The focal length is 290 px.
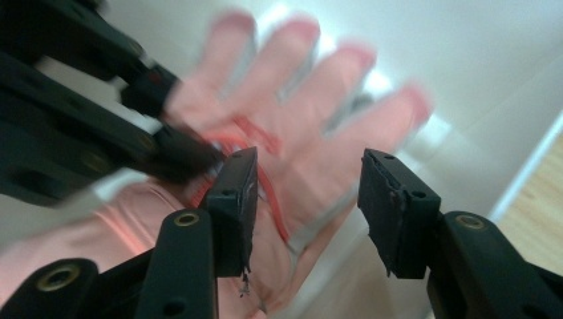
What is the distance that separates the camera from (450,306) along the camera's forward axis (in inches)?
2.47

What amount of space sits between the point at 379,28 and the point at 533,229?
0.196 meters

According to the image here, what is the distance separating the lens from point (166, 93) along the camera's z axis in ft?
0.428

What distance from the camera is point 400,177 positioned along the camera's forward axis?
0.079m

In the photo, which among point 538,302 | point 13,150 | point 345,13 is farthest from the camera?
point 345,13

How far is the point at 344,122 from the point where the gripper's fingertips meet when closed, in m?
0.027

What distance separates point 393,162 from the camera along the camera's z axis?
0.088 metres

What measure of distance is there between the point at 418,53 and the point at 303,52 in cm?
13.6

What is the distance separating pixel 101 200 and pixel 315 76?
0.187 meters

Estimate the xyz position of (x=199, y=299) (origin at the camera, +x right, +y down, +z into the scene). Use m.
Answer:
(-0.013, 0.023, 0.047)

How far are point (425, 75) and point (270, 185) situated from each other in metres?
0.173

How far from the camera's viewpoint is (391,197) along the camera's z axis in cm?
7.7

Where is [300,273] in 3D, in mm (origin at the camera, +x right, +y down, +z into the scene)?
(9, 53, 133)

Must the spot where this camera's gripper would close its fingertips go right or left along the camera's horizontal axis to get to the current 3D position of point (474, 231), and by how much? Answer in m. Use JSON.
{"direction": "right", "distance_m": 0.033}

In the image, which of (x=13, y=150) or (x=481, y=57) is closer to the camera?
(x=13, y=150)

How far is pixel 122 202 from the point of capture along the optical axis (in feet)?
0.392

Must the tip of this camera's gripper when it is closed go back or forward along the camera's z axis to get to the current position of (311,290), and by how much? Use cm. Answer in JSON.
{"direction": "forward", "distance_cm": 9.1}

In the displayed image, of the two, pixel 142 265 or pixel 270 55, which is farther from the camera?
pixel 270 55

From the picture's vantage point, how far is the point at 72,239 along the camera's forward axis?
96 millimetres

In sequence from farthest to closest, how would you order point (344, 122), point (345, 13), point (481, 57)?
point (345, 13) > point (481, 57) > point (344, 122)

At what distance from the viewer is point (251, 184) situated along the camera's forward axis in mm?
87

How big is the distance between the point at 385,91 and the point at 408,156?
62 mm

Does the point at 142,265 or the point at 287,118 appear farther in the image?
the point at 287,118

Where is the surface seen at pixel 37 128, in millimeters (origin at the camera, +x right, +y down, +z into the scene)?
(-60, -8, 71)

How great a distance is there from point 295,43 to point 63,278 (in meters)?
0.113

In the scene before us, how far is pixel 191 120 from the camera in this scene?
130 millimetres

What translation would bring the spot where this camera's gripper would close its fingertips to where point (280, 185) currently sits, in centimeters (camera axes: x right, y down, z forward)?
(-0.9, 0.5, 1.4)
